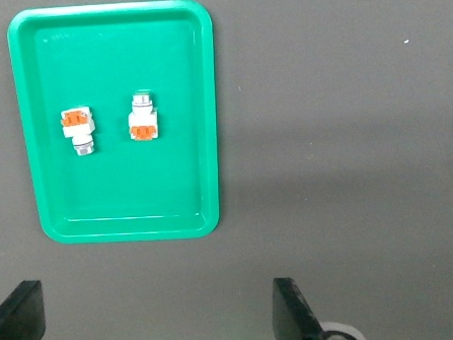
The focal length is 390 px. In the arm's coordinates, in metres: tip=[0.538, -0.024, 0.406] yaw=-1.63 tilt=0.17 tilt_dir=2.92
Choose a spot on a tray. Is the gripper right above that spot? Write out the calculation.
Tray: at (132, 226)
Going straight down, the gripper lands at: (184, 125)
Offset right in the image ≈ -0.082 m
Offset up in the image ≈ -0.151 m
Image right, in the arm's axes = (cos(yaw), sin(yaw)) = (cos(-1.63), sin(-1.63)) = (-0.059, -0.998)
Image up, in the arm's axes = (-sin(yaw), cos(yaw)) = (0.998, -0.059)
Move = offset right · image right + offset up · image up = -0.082 · (-0.059, -0.998) + (-0.151) · (0.998, -0.059) = (-0.146, 0.091) m
Target = tip + move = (0.538, -0.024) + (-0.146, 0.091) = (0.392, 0.067) m
Length of the move = √((-0.146)² + 0.091²) = 0.172 m
Lined up (within 0.02 m)? 0.172 ≥ 0.02, so no
